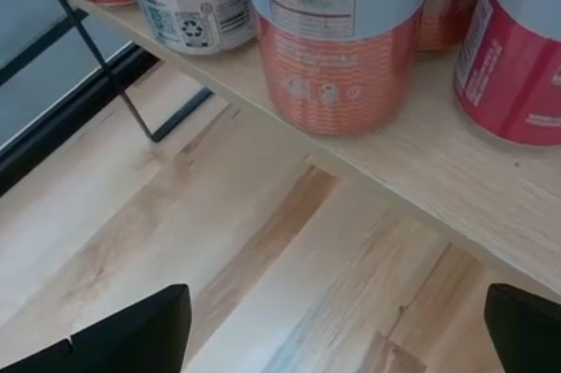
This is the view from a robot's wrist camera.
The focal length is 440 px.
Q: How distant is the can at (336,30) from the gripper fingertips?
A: ~8.9cm
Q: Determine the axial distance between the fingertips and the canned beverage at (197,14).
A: ~11.5cm
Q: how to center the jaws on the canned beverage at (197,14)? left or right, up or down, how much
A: left by 5.5cm; up by 8.0cm
